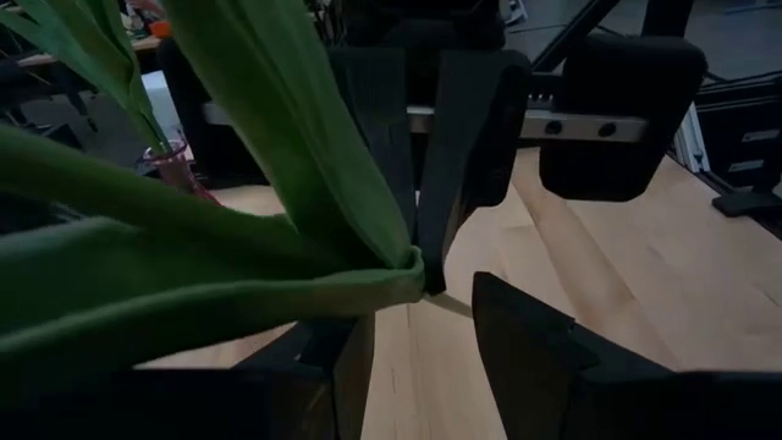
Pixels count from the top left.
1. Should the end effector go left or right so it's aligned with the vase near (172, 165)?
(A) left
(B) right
A
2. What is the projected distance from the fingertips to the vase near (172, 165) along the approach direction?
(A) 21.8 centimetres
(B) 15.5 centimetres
A
